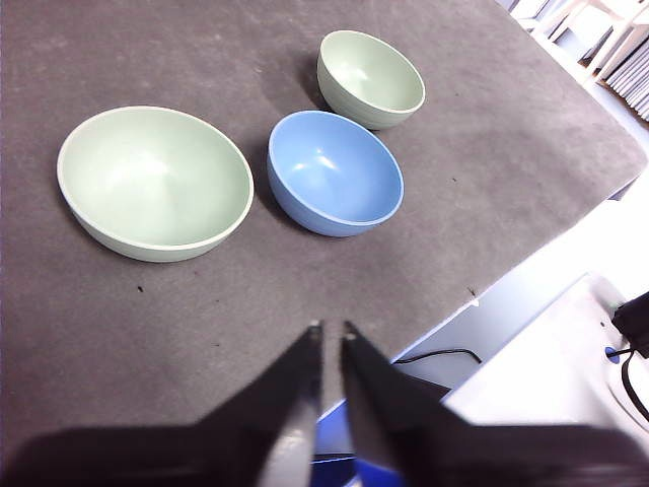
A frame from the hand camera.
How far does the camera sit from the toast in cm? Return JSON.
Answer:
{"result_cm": null}
Locate the blue bowl with one point. Return JSON.
Answer:
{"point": [335, 172]}
Need depth of the spot at (528, 124) from the camera. I need it in cm. Return JSON.
Answer:
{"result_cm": 75.6}
What's the depth to the spot at (104, 97) in cm? Return JSON.
Answer:
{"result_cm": 43.9}
